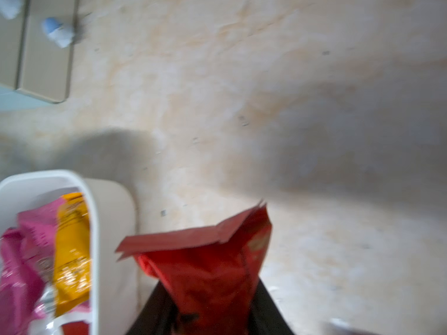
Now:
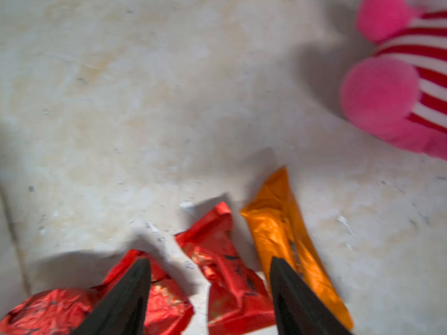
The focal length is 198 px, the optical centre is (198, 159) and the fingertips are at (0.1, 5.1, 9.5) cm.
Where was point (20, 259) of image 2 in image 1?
[139, 279]
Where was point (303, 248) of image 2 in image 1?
out of view
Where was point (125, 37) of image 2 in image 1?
[311, 83]
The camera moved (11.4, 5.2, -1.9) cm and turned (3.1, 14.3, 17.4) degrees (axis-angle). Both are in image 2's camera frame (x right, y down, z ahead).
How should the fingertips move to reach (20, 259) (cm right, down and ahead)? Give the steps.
Same point in image 1: (139, 279)
Lens distortion: small
With the camera's turn undone = (139, 279) rotated by (-3.1, -14.3, -17.4) degrees = (125, 328)
Parallax in x = 125 - 20 = 105 px
Pixels from centre = 125 - 198 = -73 px
Depth = (focal length · move right - pixels from centre · move ahead) / parallax = (198 · 11.4 - (-73) · (-1.9)) / 105 = (2257.2 - 138.7) / 105 = 2118.5 / 105 = 20.2 cm
Right of the camera ≈ -18.2 cm
Down from the camera ≈ 9.6 cm
From the fingertips = (right, down, depth) - fingertips = (-18.2, 9.6, 20.2) - (0.1, 5.1, 9.5) = (-18.3, 4.5, 10.7) cm
Between the fingers? no
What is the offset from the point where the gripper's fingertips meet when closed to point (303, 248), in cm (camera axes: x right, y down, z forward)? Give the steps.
Same point in image 1: out of view, so can't triangulate
Depth ≈ 15.9 cm
Right of the camera ≈ 8.5 cm
Down from the camera ≈ 6.7 cm
From the fingertips = (right, down, depth) - fingertips = (8.5, 6.7, 15.9) - (0.1, 5.1, 9.5) = (8.4, 1.6, 6.4) cm
Between the fingers? no
